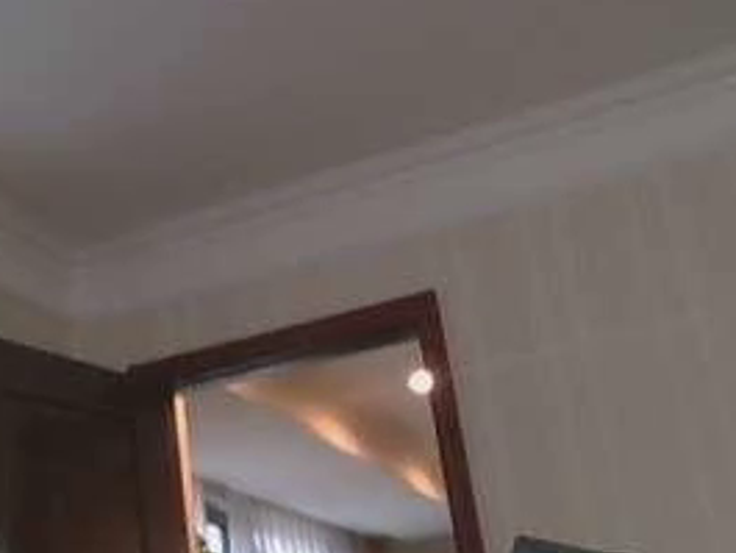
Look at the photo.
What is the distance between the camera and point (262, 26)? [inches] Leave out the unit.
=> 94.8
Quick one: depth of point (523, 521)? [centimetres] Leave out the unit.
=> 271.1
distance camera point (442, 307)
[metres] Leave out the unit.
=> 2.929
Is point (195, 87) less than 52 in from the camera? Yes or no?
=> No.
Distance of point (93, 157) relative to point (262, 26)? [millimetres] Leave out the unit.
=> 670
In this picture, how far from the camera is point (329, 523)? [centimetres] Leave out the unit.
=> 303.1
